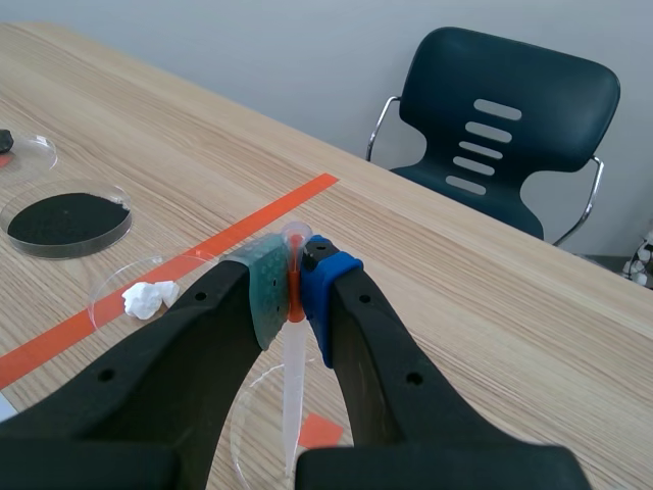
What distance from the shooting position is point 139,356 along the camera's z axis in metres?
0.067

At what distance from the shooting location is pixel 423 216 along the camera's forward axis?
0.402 meters

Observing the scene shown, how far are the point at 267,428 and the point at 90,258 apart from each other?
183 mm

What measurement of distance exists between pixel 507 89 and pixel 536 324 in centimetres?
74.5

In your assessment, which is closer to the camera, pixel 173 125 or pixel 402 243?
pixel 402 243

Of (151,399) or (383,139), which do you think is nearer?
(151,399)

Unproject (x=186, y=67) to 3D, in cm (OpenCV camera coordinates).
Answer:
(-35.6, -42.5, 96.0)

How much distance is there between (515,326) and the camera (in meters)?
0.304

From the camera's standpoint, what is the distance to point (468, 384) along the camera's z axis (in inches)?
10.14

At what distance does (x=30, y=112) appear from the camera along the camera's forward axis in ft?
1.439

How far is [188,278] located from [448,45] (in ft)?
2.772

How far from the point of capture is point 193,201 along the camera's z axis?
1.183ft

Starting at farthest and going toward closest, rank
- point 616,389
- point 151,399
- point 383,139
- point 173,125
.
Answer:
point 383,139 > point 173,125 > point 616,389 > point 151,399

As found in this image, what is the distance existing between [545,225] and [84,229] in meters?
1.348

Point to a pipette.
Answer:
(293, 377)

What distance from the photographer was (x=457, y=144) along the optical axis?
101.3 centimetres

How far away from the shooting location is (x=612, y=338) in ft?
1.019

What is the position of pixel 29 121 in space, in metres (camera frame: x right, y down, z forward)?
(-0.326, -0.130, 0.423)
